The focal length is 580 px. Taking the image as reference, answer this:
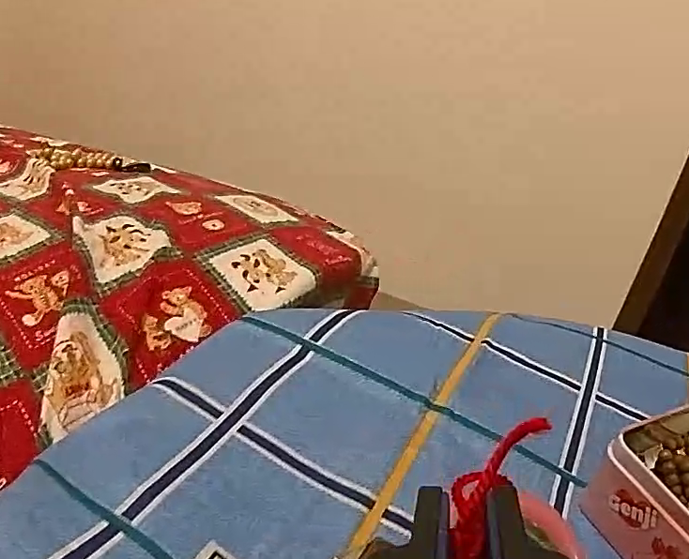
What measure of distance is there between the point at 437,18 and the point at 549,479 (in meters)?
1.18

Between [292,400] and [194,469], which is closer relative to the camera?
[194,469]

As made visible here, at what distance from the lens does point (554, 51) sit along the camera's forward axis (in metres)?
1.15

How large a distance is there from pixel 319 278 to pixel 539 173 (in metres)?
0.96

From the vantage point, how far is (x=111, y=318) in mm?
330

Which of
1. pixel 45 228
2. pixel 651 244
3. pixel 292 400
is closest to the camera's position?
pixel 292 400

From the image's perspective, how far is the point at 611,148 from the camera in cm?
118.3

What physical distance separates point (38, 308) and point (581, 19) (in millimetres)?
1197

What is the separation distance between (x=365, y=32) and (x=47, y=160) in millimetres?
916

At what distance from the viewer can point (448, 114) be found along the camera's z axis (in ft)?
4.22

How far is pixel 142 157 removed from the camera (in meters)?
1.61

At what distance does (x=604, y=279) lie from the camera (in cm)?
129.7

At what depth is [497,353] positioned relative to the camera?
0.35 meters

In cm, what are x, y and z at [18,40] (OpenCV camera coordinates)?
(-113.6, -82.6, 161.6)

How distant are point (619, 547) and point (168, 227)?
0.38 m

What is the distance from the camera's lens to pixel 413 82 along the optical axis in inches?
50.57

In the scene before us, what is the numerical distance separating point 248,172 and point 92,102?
0.59 m

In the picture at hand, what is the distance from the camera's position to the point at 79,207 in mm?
450

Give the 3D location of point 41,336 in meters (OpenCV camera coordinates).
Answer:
(-0.177, 0.026, 0.301)

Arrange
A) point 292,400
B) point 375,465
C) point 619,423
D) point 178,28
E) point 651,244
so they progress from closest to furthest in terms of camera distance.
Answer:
1. point 375,465
2. point 292,400
3. point 619,423
4. point 651,244
5. point 178,28

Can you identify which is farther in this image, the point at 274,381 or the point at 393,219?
the point at 393,219

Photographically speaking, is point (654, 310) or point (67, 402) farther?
point (654, 310)

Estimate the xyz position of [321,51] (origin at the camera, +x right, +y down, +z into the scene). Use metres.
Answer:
(-0.074, -0.554, 1.330)
